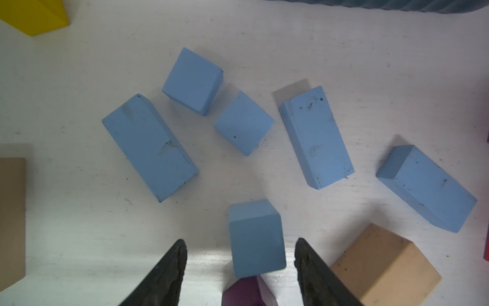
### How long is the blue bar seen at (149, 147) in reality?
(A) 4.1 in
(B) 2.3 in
(B)

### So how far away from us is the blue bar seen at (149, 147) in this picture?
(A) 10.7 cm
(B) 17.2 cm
(A)

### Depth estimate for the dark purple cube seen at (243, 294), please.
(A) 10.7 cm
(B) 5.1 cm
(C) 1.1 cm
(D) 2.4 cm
(A)

